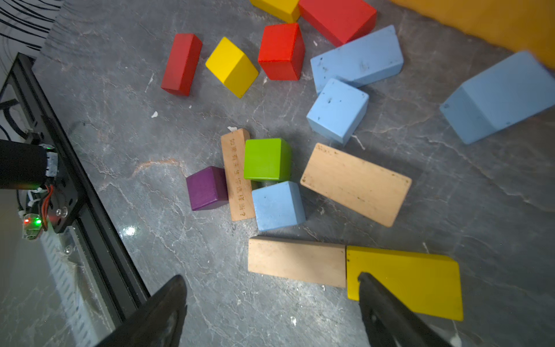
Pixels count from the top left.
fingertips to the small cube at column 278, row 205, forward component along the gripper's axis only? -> The small cube at column 278, row 205 is 5.1 centimeters ahead.
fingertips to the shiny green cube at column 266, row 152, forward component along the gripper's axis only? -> The shiny green cube at column 266, row 152 is 7.4 centimeters ahead.
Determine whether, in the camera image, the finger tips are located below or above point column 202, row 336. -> In the camera image, the finger tips are above point column 202, row 336.
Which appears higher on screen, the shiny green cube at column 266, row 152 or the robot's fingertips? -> The shiny green cube at column 266, row 152 is higher in the picture.
